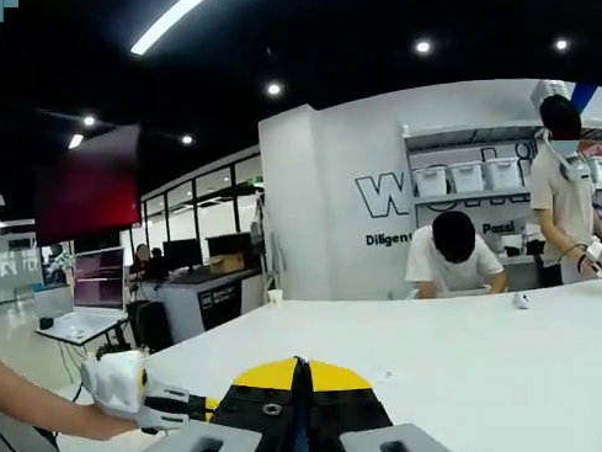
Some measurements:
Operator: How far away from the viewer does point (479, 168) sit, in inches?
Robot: About 68.7 in from the camera.
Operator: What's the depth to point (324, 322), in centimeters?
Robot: Roughly 94.1 cm from the viewpoint.
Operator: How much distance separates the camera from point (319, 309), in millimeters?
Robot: I'd say 1106 mm.
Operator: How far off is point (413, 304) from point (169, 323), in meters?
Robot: I'd say 2.414 m.
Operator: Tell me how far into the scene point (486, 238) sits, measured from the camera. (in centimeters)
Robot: About 218.6 cm.
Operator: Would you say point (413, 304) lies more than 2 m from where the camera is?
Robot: nope
